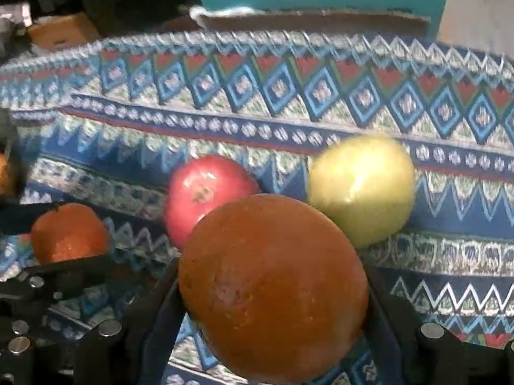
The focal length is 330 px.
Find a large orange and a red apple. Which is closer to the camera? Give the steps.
Large orange: pixel (273, 286), depth ≈ 7.5 cm
Red apple: pixel (206, 182), depth ≈ 19.6 cm
Compare the depths: 7.5 < 19.6
Closer to the camera: large orange
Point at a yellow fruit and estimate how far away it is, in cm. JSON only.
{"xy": [361, 182], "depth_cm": 18.0}
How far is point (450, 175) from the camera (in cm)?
22.9
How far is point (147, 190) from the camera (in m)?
0.261
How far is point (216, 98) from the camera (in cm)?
28.5
